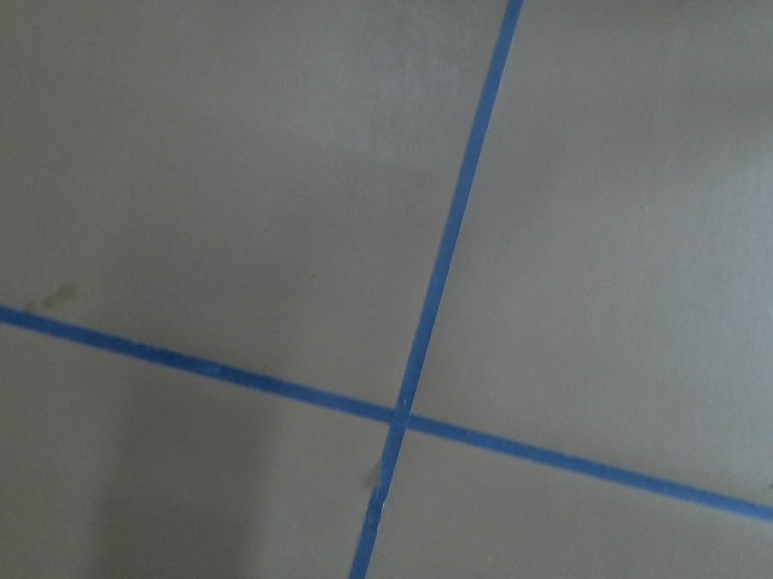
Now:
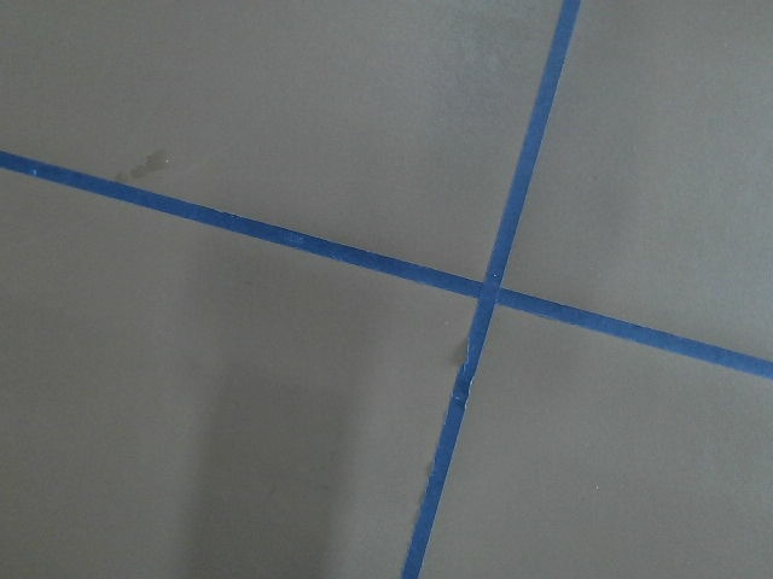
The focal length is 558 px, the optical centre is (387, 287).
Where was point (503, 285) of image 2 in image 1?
[412, 411]
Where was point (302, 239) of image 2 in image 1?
[219, 369]
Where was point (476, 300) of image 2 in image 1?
[388, 426]
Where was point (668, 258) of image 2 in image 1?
[558, 384]
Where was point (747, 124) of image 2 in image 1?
[621, 265]
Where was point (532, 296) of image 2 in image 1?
[439, 421]
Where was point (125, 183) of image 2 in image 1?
[34, 313]
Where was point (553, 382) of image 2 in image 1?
[459, 502]
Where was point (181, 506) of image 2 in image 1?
out of view
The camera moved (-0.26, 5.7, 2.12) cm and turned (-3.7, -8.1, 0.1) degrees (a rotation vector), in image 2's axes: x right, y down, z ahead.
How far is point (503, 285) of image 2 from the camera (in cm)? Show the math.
Match in image 1: (412, 411)
Lens distortion: small
With the camera's turn undone = (412, 411) rotated by (3.7, 8.1, -0.1) degrees = (491, 375)
Shift in y = 375 − 285 = 90 px
Pixels from centre = 375 − 287 = 88 px
Depth = (focal length × move down − pixels from centre × move ahead) ÷ shift = (558 × 5.7 − 88 × 2.12) ÷ 90 = (3180.6 − 186.56) ÷ 90 = 2994.04 ÷ 90 = 33.3 cm
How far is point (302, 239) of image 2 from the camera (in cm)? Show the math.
Match in image 1: (219, 369)
Lens distortion: small
With the camera's turn undone = (219, 369) rotated by (3.7, 8.1, -0.1) degrees = (303, 331)
Shift in y = 331 − 239 = 92 px
Pixels from centre = 331 − 287 = 44 px
Depth = (focal length × move down − pixels from centre × move ahead) ÷ shift = (558 × 5.7 − 44 × 2.12) ÷ 92 = (3180.6 − 93.28) ÷ 92 = 3087.32 ÷ 92 = 33.6 cm
